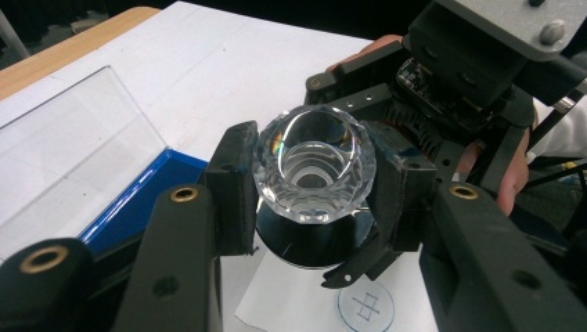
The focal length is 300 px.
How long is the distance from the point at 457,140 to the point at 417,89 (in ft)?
0.105

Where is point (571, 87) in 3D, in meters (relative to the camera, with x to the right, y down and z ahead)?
(0.094, -0.027, 0.101)

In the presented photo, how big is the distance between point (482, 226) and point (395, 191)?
24mm

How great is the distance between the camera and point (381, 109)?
0.159 m

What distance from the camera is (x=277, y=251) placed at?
110mm

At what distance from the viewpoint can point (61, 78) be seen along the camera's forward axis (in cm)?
37.3

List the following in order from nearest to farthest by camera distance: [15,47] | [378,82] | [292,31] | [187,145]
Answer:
[378,82] < [187,145] < [292,31] < [15,47]

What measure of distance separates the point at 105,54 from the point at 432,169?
18.87 inches

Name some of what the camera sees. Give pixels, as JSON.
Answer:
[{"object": "clear faceted handle", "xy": [314, 162]}]

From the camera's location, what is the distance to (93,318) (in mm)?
61

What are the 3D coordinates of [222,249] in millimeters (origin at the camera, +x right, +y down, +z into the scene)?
(-21, 24, 86)

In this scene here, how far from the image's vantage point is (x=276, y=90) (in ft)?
1.252

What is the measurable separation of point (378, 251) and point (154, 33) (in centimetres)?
49.3

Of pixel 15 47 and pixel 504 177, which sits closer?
pixel 504 177

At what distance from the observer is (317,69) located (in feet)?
1.375

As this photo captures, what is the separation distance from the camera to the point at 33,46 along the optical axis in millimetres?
1635

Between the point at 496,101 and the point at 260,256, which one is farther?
the point at 260,256

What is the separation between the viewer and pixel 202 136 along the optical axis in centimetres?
31.7
